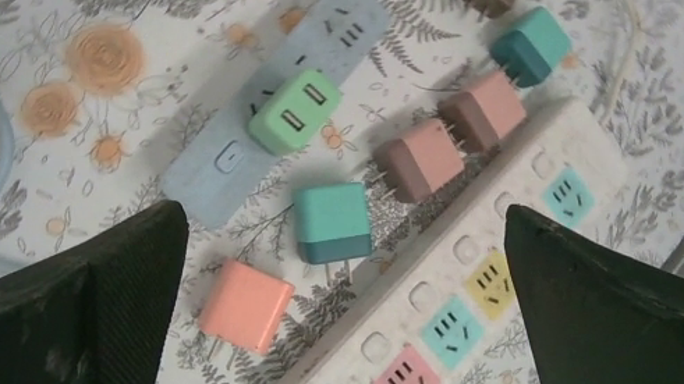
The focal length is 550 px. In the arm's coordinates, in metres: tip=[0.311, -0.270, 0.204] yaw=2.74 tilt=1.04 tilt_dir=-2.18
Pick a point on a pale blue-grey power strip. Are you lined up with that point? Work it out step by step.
Pale blue-grey power strip: at (222, 166)
Spot straight below the gripper: (239, 217)
Offset right in the picture ≈ -0.015 m
Offset up in the picture ≈ 0.028 m
Picture right, in the arm's axes = (cos(yaw), sin(yaw)) = (cos(2.74), sin(2.74)) = (-0.920, 0.391)
Picture up, in the arm's axes = (-sin(yaw), cos(yaw)) = (-0.391, -0.920)
Move = offset right × picture right + offset up × picture up = -0.015 × (-0.920, 0.391) + 0.028 × (-0.391, -0.920) = (0.003, -0.032) m
New position = tip + move = (0.311, -0.270) + (0.003, -0.032) = (0.314, -0.302) m
Length of the move = √(0.003² + (-0.032)²) = 0.032 m
Lined up (within 0.02 m)? 0.032 ≥ 0.02, so no
